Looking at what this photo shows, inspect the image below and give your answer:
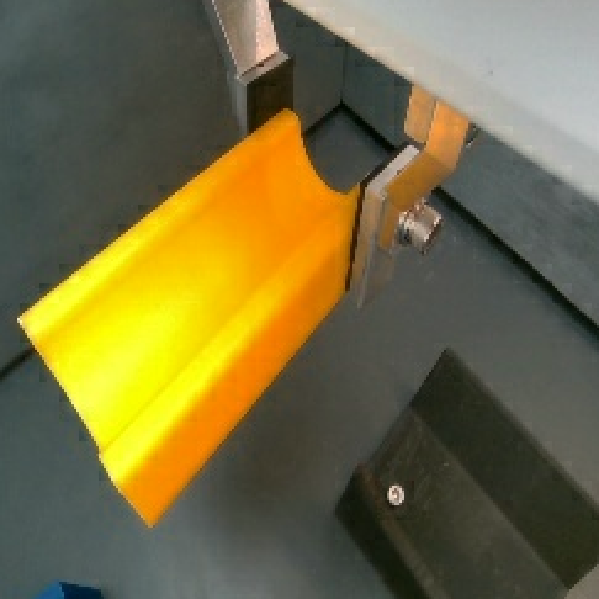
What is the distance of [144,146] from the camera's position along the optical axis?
30.3 cm

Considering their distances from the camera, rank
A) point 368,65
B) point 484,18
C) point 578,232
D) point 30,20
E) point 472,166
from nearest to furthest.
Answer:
point 484,18 → point 30,20 → point 578,232 → point 472,166 → point 368,65

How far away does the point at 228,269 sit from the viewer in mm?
113

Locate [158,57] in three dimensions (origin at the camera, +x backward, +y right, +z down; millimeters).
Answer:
(-303, -111, -144)

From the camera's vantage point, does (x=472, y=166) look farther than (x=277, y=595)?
Yes

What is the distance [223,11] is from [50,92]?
214 millimetres

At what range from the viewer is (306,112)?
1.252 feet

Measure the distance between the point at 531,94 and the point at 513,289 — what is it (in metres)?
0.303

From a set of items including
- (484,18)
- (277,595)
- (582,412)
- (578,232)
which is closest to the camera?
(484,18)

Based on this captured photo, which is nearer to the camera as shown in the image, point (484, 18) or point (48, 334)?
point (484, 18)

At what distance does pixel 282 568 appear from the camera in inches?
9.15

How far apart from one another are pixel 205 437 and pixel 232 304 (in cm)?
2.8

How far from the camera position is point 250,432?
0.873ft

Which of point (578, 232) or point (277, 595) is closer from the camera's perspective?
point (277, 595)

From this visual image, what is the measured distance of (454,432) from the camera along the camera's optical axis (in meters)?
0.257

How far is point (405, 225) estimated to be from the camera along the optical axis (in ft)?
0.357

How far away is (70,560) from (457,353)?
0.934ft

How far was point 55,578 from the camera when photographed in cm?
22.3

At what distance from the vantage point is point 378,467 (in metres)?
0.254

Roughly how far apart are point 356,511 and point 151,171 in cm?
24.4

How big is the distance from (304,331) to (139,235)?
5.3 cm

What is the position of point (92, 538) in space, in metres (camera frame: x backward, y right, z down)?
(-0.233, -0.129, 0.112)

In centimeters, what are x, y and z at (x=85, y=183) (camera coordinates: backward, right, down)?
(-28.3, -16.1, -6.5)
